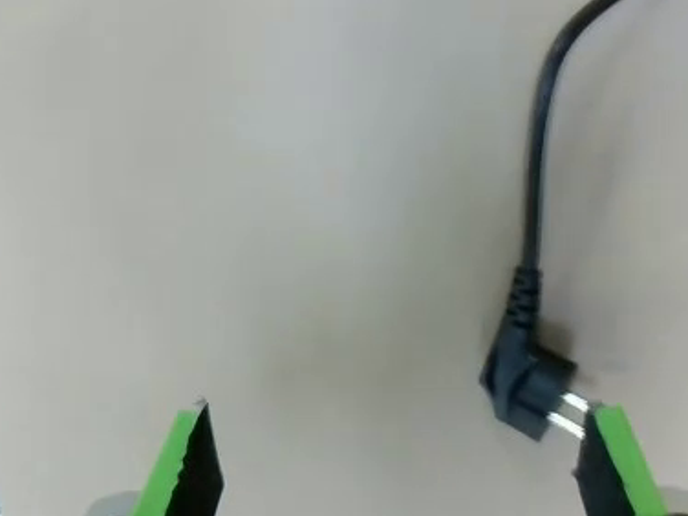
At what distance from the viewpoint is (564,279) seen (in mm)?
268

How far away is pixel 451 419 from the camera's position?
285mm

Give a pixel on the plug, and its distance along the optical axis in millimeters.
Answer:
(529, 385), 249 millimeters

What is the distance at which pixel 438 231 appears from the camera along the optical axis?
274 millimetres

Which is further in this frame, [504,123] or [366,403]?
[366,403]

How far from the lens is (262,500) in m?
0.305

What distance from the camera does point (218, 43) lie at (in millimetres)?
278

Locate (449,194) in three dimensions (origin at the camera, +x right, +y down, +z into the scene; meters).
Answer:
(0.043, -0.026, 0.271)

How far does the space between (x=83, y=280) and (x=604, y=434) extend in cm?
25.7

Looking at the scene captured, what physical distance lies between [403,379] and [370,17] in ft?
0.510

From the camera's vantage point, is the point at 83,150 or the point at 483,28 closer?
the point at 483,28

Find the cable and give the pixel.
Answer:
(538, 136)

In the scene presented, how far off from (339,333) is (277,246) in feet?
0.152

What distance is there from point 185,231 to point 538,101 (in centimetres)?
16.2

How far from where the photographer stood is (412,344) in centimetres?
28.2

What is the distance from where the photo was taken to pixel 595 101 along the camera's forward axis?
0.839 feet

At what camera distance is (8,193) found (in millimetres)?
304

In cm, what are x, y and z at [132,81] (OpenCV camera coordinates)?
(-9.7, -8.0, 28.7)
